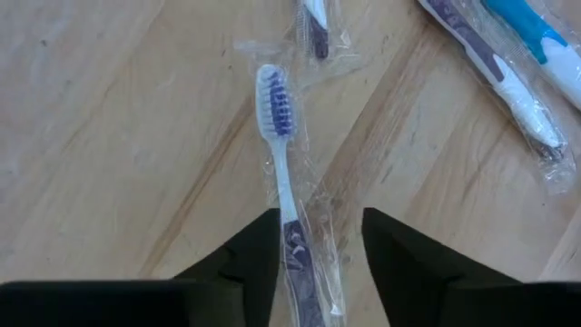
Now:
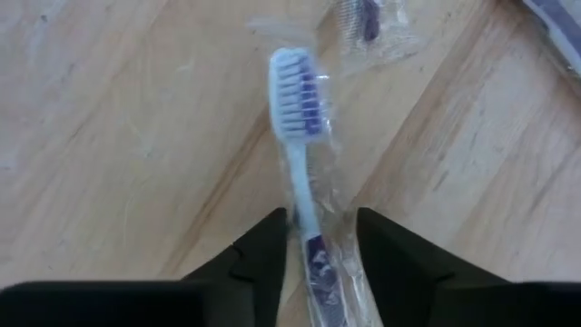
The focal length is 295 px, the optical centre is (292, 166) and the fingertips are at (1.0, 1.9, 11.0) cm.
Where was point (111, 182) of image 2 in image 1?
[103, 181]
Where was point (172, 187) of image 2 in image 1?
[156, 184]
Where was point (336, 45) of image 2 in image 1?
[294, 63]
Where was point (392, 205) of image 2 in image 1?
[347, 195]
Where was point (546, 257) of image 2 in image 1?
[478, 239]
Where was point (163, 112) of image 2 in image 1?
[148, 120]
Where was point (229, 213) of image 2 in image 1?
[206, 205]
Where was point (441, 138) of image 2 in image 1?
[385, 138]
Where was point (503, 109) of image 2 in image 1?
[435, 112]
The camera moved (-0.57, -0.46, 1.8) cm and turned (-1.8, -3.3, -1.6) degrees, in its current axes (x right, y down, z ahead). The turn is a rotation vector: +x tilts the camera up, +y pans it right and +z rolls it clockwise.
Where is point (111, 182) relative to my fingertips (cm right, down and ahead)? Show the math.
Match in image 1: (103, 181)
Lens distortion: small
Corrected for the turn = (103, 181) rotated by (1.8, 3.3, 1.6) degrees = (126, 167)
Shift in x = 126 - 111 = 15 px
Pixels from centre = 126 - 292 = -166 px
Depth = (focal length * move right - pixels from centre * move ahead) / shift = (295 * (-0.57) - (-166) * 1.8) / 15 = (-168.15 - (-298.8)) / 15 = 130.65 / 15 = 8.7 cm
Right of the camera = (x - centre x) * depth / focal length = (111 - 292) * 8.7 / 295 = -5.3 cm
Down from the camera = (y - centre y) * depth / focal length = (182 - 166) * 8.7 / 295 = 0.5 cm
From the fingertips = (right, down, depth) - fingertips = (-5.3, 0.5, 8.7) - (1.0, 1.9, 11.0) = (-6.3, -1.4, -2.3) cm
Would the fingertips close on that exact spot? no
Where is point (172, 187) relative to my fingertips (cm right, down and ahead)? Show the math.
Match in image 1: (156, 184)
Lens distortion: small
Corrected for the turn = (156, 184) rotated by (1.8, 3.3, 1.6) degrees = (176, 171)
Shift in y = 171 - 187 = -16 px
Pixels from centre = 171 - 166 = 5 px
Depth = (focal length * move down - pixels from centre * move ahead) / shift = (295 * (-0.46) - 5 * 1.8) / (-16) = (-135.7 - 9) / (-16) = -144.7 / (-16) = 9.0 cm
Right of the camera = (x - centre x) * depth / focal length = (172 - 292) * 9.0 / 295 = -3.7 cm
Down from the camera = (y - centre y) * depth / focal length = (187 - 166) * 9.0 / 295 = 0.6 cm
From the fingertips = (right, down, depth) - fingertips = (-3.7, 0.6, 9.0) - (1.0, 1.9, 11.0) = (-4.7, -1.3, -2.0) cm
Would the fingertips close on that exact spot? no
